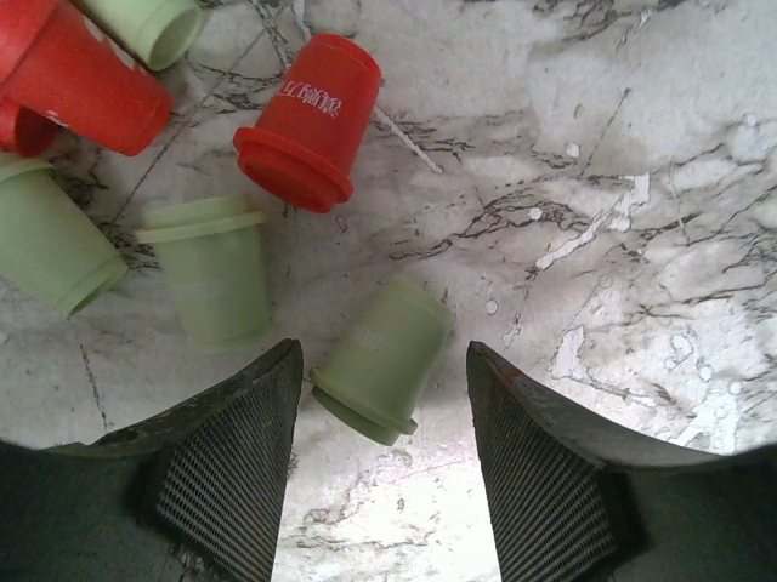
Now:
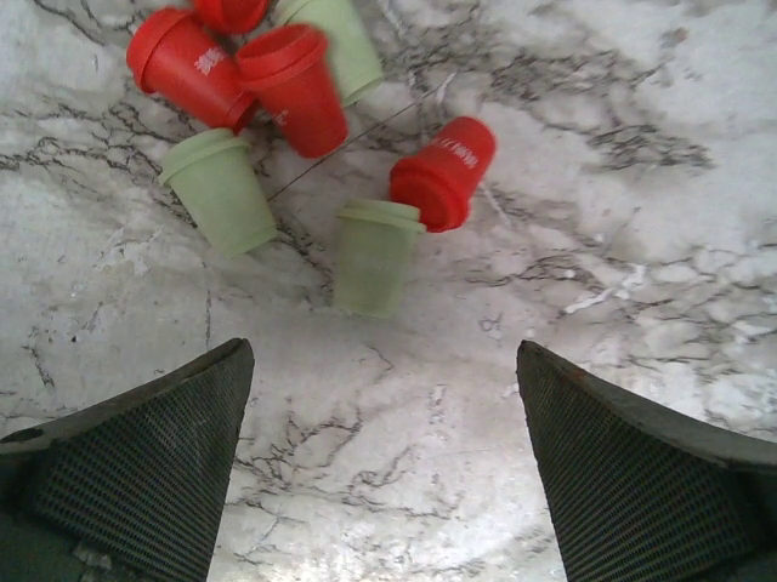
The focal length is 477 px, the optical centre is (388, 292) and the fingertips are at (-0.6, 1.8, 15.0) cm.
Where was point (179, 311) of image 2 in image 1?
[56, 375]
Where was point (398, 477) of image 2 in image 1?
[356, 509]
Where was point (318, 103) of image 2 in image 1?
[86, 87]
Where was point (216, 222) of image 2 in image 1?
[31, 274]
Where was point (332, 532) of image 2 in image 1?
[294, 578]
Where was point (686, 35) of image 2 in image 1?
out of view
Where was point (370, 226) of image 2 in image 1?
[189, 244]
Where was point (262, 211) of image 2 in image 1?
[90, 244]
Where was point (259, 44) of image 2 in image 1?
out of view
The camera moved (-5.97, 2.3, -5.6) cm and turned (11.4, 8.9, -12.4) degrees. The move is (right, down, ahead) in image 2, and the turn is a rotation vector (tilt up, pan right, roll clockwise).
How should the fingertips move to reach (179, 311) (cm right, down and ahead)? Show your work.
In image 1: (56, 375)
Lens distortion: small
With the camera's turn undone = (56, 375) rotated by (-11.4, -8.9, 12.4) degrees = (-111, 398)
Disparity in x = -111 − 179 = -290 px
Pixels from centre = -111 − 388 = -499 px
Depth = (focal length × move right − pixels from centre × move ahead) ÷ disparity = (477 × (-5.97) − (-499) × (-5.6)) ÷ (-290) = (-2847.69 − 2794.4) ÷ (-290) = -5642.09 ÷ (-290) = 19.5 cm
Right of the camera = (x − centre x) × depth ÷ focal length = (179 − 388) × 19.5 ÷ 477 = -8.5 cm
Down from the camera = (y − centre y) × depth ÷ focal length = (311 − 292) × 19.5 ÷ 477 = 0.8 cm
From the fingertips = (right, down, depth) − fingertips = (-8.5, 0.8, 19.5) − (-0.6, 1.8, 15.0) = (-7.9, -1.0, 4.5) cm
Between the fingers? no
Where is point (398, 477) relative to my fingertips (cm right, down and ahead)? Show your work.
In image 1: (356, 509)
Lens distortion: small
With the camera's turn undone = (356, 509) rotated by (-11.4, -8.9, 12.4) degrees = (207, 623)
Disparity in x = 207 − 398 = -191 px
Pixels from centre = 207 − 388 = -181 px
Depth = (focal length × move right − pixels from centre × move ahead) ÷ disparity = (477 × (-5.97) − (-181) × (-5.6)) ÷ (-191) = (-2847.69 − 1013.6) ÷ (-191) = -3861.29 ÷ (-191) = 20.2 cm
Right of the camera = (x − centre x) × depth ÷ focal length = (398 − 388) × 20.2 ÷ 477 = 0.4 cm
Down from the camera = (y − centre y) × depth ÷ focal length = (477 − 292) × 20.2 ÷ 477 = 7.8 cm
From the fingertips = (right, down, depth) − fingertips = (0.4, 7.8, 20.2) − (-0.6, 1.8, 15.0) = (1.0, 6.0, 5.2) cm
Between the fingers? no
